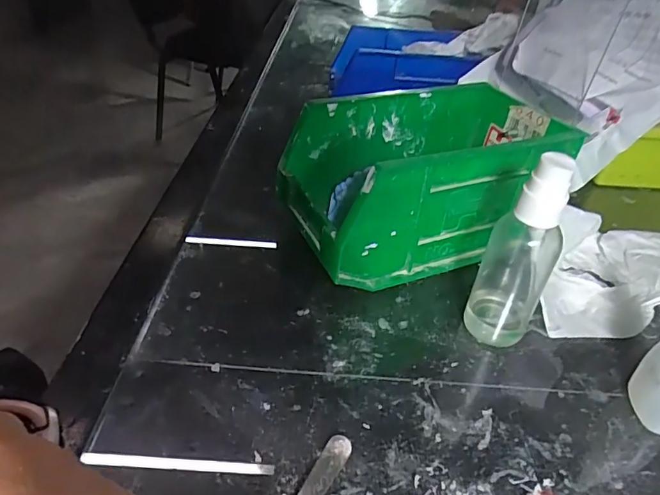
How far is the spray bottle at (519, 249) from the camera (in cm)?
24.5
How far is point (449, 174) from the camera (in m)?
0.28
